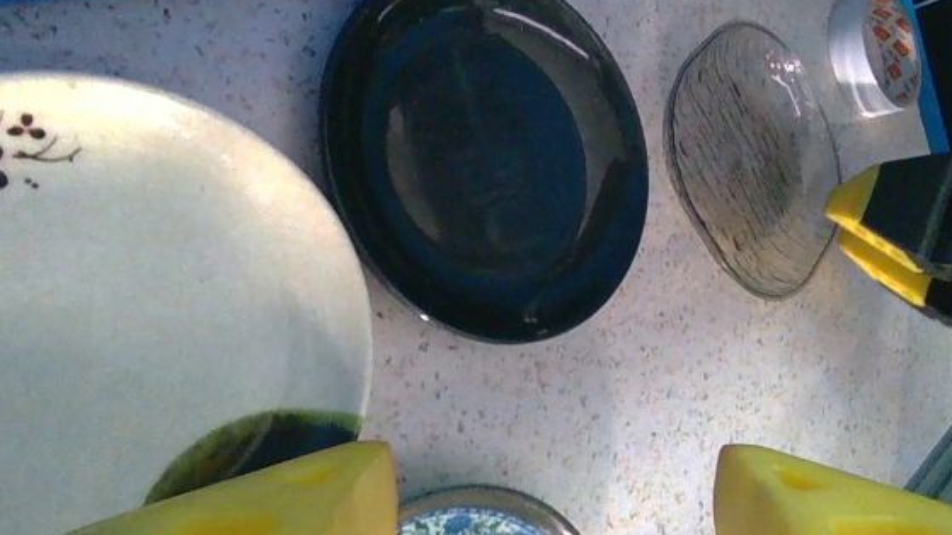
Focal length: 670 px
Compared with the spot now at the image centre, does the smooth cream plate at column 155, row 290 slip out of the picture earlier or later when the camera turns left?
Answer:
later
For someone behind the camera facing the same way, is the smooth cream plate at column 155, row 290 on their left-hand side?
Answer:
yes
